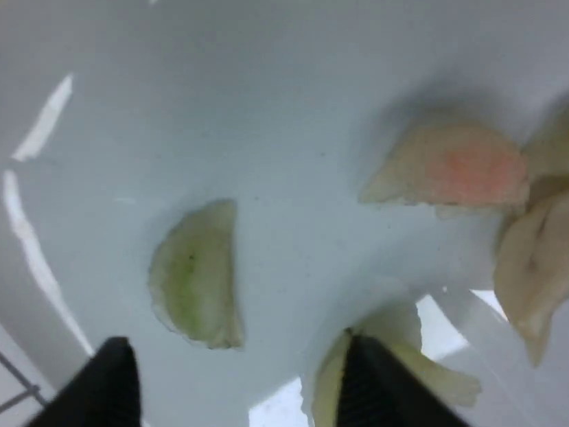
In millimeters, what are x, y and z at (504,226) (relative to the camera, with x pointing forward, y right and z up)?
(180, 61, -4)

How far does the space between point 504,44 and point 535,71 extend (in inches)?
0.48

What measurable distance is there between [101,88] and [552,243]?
124mm

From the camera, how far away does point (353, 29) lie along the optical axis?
152 millimetres

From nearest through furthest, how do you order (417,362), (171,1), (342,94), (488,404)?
(171,1) → (342,94) → (417,362) → (488,404)

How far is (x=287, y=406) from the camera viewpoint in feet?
0.659

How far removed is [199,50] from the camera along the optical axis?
148 millimetres

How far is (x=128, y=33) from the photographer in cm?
14.2

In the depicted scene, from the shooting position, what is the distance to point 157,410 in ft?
0.633

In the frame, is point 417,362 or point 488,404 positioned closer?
point 417,362

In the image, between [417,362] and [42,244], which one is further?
[417,362]

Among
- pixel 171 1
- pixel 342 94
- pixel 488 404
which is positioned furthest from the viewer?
pixel 488 404

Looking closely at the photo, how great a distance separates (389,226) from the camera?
17.9 cm

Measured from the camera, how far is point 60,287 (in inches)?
6.62

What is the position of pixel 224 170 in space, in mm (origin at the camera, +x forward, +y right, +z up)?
(165, -16, 11)

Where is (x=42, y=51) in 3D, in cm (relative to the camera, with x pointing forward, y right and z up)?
(13.8, -5.5, 3.7)

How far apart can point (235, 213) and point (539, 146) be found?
0.270 ft

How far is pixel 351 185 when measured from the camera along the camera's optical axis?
6.76 inches

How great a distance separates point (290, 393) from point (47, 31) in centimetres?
12.9

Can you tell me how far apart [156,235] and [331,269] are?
0.170ft

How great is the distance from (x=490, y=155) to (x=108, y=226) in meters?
0.102

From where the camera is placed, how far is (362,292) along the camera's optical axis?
18.7 centimetres

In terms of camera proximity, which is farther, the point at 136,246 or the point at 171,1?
the point at 136,246
